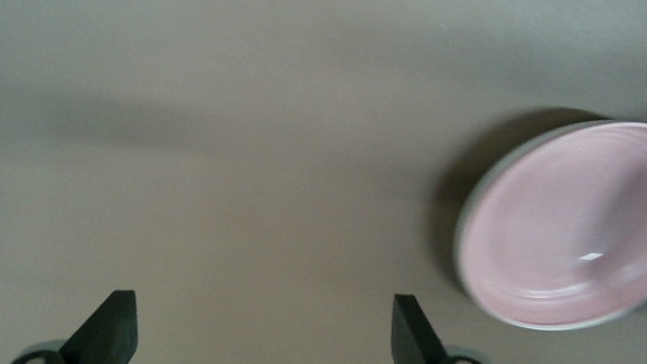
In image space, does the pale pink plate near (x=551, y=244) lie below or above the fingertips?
Above.
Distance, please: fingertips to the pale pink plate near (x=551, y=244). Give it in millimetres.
299 millimetres.
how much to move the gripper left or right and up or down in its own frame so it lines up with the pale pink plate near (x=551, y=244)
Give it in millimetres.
226 millimetres to the right and 31 millimetres down.
